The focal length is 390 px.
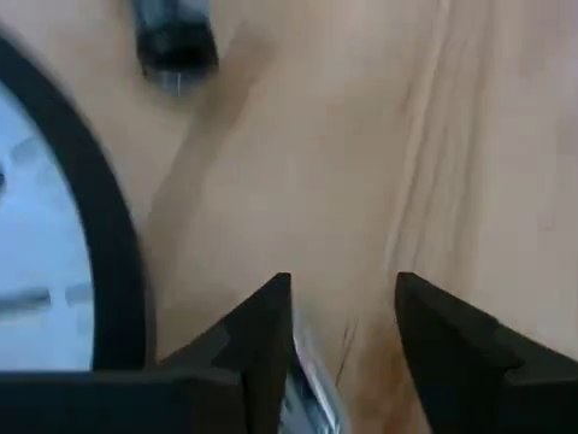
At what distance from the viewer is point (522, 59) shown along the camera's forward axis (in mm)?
224

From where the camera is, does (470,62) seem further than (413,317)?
Yes

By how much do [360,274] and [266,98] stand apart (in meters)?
0.082

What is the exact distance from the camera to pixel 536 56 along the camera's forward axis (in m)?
0.229

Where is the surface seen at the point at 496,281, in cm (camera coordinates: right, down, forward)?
(9.7, 3.0, 17.7)

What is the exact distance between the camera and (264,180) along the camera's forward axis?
153 mm

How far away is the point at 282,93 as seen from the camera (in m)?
0.165

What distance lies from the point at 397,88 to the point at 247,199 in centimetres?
9.6

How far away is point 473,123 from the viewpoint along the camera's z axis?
197 millimetres

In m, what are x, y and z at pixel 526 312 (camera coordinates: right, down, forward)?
(0.113, 0.045, 0.178)

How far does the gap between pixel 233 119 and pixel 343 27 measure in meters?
0.077

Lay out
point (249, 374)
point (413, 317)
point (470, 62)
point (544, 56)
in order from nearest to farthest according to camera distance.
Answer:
point (249, 374) → point (413, 317) → point (470, 62) → point (544, 56)

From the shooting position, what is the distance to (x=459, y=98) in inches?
7.81

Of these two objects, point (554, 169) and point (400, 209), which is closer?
point (400, 209)

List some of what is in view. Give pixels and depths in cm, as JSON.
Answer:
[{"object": "small silvery battery", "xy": [314, 376], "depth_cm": 13.9}]

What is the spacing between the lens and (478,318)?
0.074 metres

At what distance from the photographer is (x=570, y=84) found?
234mm

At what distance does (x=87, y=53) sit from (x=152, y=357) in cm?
10.8
